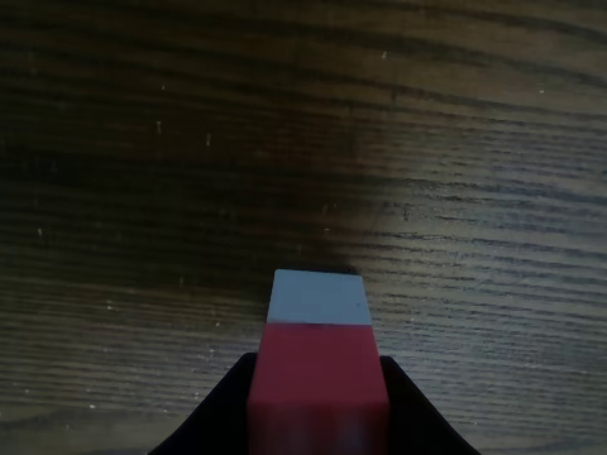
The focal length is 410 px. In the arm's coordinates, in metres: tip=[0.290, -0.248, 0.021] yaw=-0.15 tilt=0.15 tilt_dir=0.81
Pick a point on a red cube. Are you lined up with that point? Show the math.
Red cube: pixel (318, 360)
Where the gripper would land: (313, 380)
Error right in the picture ≈ 0.001 m
Error up in the picture ≈ 0.010 m
Picture right, in the arm's axes = (cos(yaw), sin(yaw)) = (cos(-0.15), sin(-0.15)) = (0.989, -0.149)
Picture up, in the arm's axes = (-sin(yaw), cos(yaw)) = (0.149, 0.989)
Move = error right · picture right + error up · picture up = 0.001 · (0.989, -0.149) + 0.010 · (0.149, 0.989) = (0.002, 0.010) m
Target = tip + move = (0.290, -0.248) + (0.002, 0.010) = (0.292, -0.238) m
Distance to move = √(0.002² + 0.010²) = 0.010 m
Lined up (within 0.02 m)? 0.010 < 0.02, so yes
